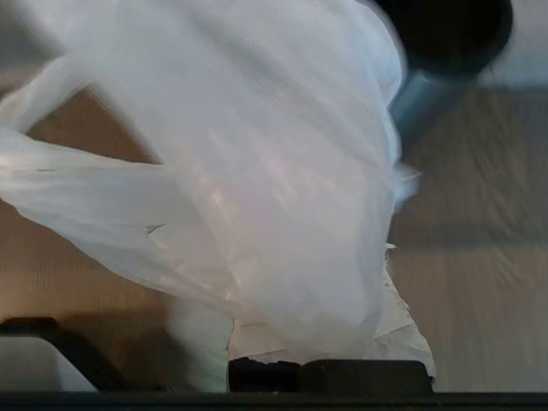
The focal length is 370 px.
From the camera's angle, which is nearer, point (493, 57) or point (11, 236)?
point (493, 57)

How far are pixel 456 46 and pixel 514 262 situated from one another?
17.93 inches

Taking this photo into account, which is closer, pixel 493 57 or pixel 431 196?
pixel 493 57

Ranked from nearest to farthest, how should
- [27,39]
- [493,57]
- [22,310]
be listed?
1. [493,57]
2. [22,310]
3. [27,39]

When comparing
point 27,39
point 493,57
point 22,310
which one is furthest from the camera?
point 27,39

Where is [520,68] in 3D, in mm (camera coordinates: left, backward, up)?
(-574, -851, 320)

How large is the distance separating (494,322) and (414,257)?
0.651 feet

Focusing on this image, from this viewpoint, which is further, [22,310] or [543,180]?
[543,180]

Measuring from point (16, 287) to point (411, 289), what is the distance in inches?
28.06

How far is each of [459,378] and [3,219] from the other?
0.88m

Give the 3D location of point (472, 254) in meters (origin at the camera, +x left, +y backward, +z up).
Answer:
(-0.396, -0.731, -0.098)

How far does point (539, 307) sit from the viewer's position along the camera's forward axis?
2.379 feet

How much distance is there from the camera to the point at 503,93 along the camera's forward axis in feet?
2.72

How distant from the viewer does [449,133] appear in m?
0.79

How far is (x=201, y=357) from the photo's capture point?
0.64 meters

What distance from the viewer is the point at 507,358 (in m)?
0.69

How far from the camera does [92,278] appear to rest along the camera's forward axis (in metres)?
0.65

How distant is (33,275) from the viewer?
647 millimetres

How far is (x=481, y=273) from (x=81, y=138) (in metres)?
0.83

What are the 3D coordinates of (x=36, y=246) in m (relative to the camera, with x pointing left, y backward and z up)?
(0.425, -0.660, -0.074)

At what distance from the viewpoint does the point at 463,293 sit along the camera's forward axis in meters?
0.71

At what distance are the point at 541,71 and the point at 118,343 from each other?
1.07 m

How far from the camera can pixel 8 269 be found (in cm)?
64.7
